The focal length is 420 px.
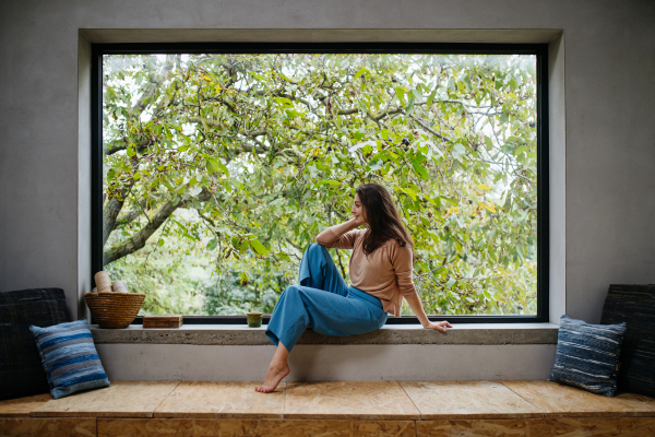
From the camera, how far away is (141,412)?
2.00 m

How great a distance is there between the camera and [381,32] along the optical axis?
2584 mm

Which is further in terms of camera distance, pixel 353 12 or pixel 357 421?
pixel 353 12

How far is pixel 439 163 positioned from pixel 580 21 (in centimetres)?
119

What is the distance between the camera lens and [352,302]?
236cm

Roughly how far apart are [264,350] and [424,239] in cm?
120

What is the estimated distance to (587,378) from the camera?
225 cm

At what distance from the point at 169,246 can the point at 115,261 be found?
1.22 ft

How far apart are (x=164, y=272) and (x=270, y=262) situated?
0.68 metres

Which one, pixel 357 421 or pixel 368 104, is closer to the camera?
pixel 357 421

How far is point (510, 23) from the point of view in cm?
256

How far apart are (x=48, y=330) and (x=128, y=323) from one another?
0.40 metres

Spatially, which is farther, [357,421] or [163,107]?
[163,107]

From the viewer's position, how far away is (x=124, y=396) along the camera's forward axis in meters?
2.20

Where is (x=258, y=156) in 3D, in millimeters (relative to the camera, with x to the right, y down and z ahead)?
(-446, -397, 2717)

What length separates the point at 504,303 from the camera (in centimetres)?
274

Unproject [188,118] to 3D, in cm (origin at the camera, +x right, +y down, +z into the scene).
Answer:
(-89, -64, 269)

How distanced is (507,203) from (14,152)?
3.03 meters

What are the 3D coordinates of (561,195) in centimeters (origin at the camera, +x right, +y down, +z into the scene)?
(144, -14, 259)

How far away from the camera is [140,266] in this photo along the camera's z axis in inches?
106

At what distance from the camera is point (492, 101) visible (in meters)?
2.72
